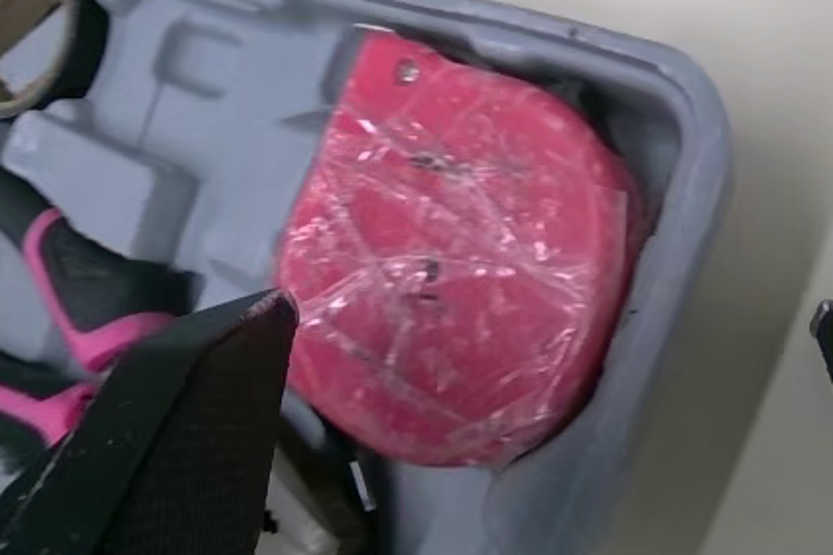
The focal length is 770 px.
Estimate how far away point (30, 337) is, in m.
0.182
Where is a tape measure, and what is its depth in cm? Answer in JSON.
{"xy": [463, 290], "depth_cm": 11.1}
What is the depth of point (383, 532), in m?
0.129
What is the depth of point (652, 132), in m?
0.108
